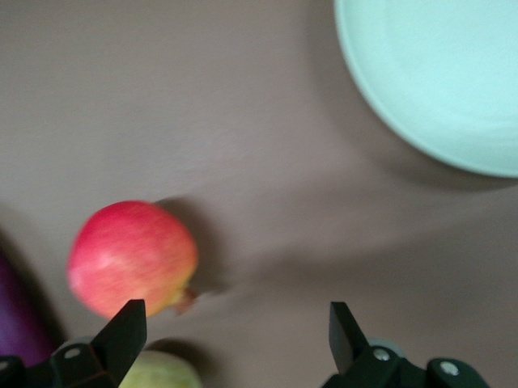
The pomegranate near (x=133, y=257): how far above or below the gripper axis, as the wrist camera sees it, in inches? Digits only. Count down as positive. -0.7
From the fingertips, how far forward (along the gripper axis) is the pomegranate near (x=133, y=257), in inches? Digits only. 1.3
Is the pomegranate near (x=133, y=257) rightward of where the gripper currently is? No
